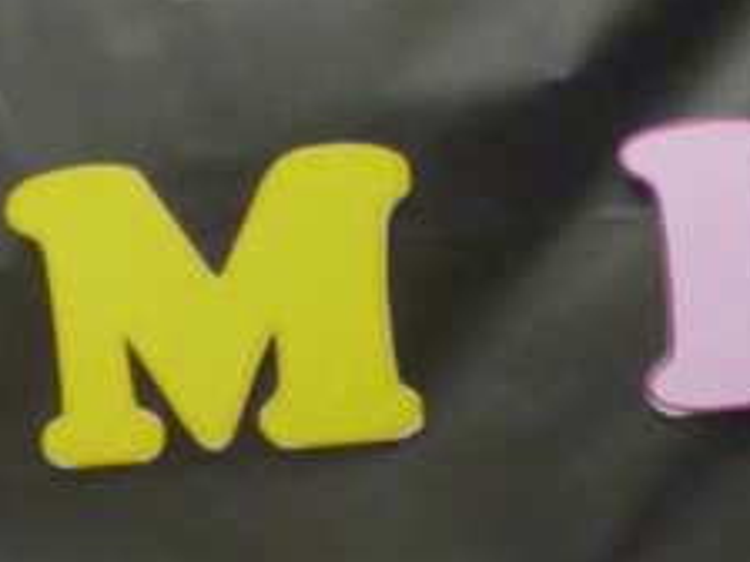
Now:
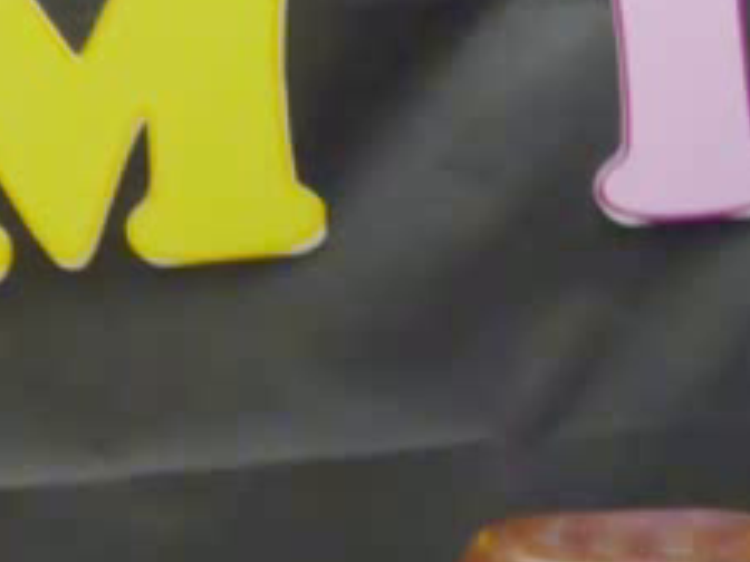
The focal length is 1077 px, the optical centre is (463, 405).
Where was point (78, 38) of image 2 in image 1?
[216, 262]
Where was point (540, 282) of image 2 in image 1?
[601, 462]
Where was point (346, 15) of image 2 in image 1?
[437, 243]
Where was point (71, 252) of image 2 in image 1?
[214, 436]
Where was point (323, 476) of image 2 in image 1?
out of view
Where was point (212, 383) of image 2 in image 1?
[333, 544]
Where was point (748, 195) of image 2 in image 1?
out of view
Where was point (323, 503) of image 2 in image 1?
out of view
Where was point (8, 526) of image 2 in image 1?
out of view
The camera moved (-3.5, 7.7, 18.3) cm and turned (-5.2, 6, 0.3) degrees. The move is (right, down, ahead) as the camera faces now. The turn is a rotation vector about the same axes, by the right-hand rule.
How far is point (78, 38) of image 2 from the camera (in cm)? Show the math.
In image 1: (216, 262)
Lens distortion: too large to triangulate
Depth ≈ 72.6 cm
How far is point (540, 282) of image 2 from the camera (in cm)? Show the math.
In image 1: (601, 462)
Lens distortion: too large to triangulate
Depth ≈ 79.5 cm
